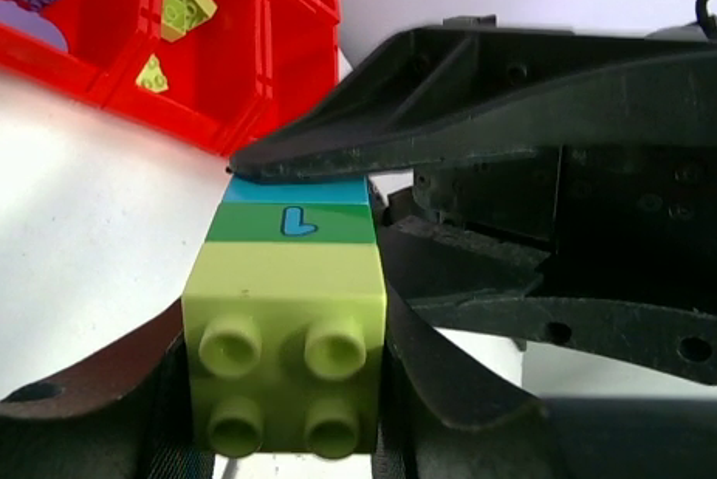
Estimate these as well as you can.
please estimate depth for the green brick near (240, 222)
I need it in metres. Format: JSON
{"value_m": 0.115}
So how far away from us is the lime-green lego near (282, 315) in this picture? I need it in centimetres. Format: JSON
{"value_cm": 9.0}
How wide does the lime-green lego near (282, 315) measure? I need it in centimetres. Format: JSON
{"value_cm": 3.0}
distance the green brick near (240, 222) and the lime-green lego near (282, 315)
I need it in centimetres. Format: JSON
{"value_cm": 2.9}
